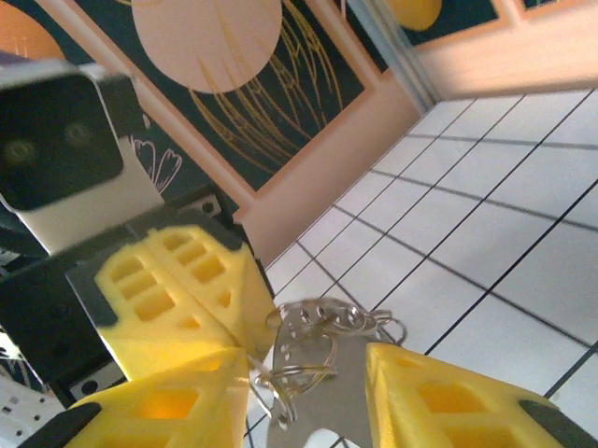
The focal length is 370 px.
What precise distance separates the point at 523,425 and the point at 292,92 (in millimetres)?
718

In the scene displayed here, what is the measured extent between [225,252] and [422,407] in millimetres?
79

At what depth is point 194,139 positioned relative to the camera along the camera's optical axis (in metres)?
0.681

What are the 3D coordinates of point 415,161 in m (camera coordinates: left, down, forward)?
(-0.200, -0.113, 0.632)

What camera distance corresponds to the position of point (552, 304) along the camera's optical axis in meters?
0.308

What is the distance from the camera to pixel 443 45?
647mm

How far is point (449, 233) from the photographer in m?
0.452

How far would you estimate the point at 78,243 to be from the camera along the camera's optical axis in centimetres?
14.1

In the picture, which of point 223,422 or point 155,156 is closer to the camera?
point 223,422

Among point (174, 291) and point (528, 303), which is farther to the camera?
point (528, 303)

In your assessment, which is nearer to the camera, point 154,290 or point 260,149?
point 154,290

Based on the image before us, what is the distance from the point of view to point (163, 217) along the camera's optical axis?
149 mm

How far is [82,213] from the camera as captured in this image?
142mm

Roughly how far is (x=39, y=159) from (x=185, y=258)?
2.37 inches

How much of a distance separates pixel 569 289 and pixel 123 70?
689mm

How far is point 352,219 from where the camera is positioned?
637 mm

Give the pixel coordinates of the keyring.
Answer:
[322, 322]

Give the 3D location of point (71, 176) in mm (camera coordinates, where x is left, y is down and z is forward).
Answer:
(83, -19, 134)
